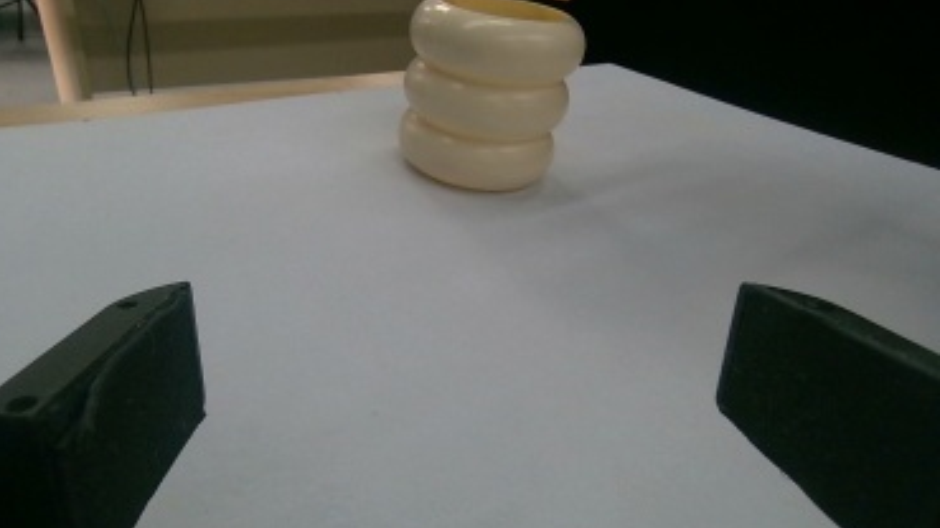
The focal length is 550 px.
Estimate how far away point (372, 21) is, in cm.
163.1
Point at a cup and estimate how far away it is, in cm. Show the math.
Location: (494, 92)
Endpoints: (404, 81), (568, 104)
Span in pixels = √((568 − 404)² + (104 − 81)²) = 166 px
Real span ≈ 9.9 cm
Depth = focal length × real span ÷ span in pixels = 550 × 9.9 ÷ 166 = 32.8 cm
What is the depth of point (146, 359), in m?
0.075
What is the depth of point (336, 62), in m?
1.649
